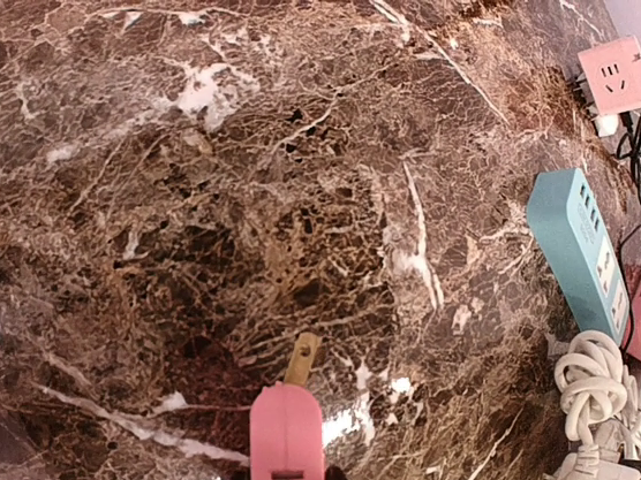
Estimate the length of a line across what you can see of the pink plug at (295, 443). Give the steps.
Physical size ≈ 1.6 cm
Edge pixels: (250, 445), (322, 442)
Size in the image = √((322 − 250)² + (445 − 442)²) = 72 px
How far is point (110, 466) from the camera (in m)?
0.120
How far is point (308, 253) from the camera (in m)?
0.151
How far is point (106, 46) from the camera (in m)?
0.117
